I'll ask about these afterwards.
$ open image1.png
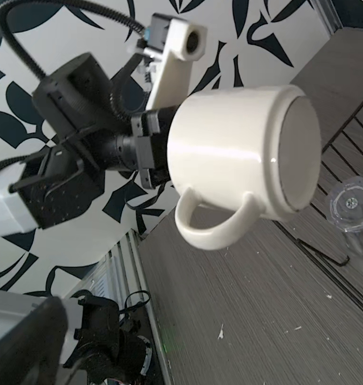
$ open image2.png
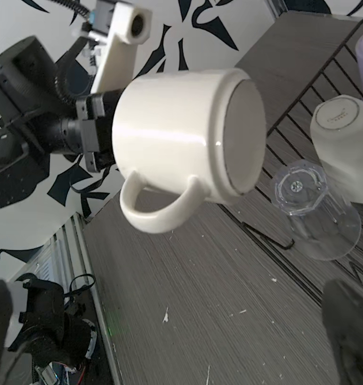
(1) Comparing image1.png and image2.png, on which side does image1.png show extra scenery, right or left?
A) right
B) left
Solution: B
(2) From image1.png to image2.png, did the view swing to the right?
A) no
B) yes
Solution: B
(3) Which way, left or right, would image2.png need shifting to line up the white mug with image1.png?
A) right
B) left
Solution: A
